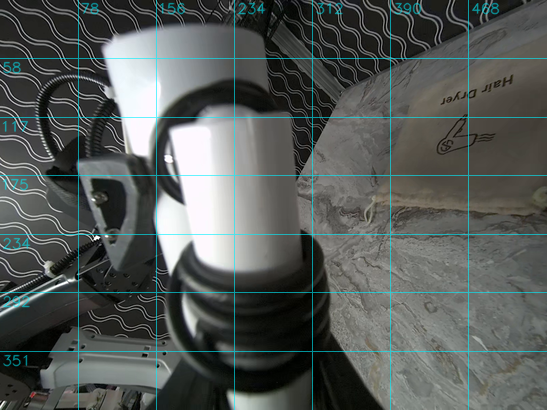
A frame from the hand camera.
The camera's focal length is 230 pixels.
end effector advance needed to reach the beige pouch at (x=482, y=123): 0.272m.
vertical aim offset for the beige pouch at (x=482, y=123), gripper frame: Up: 0.034m.
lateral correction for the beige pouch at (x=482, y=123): Right: 0.299m.
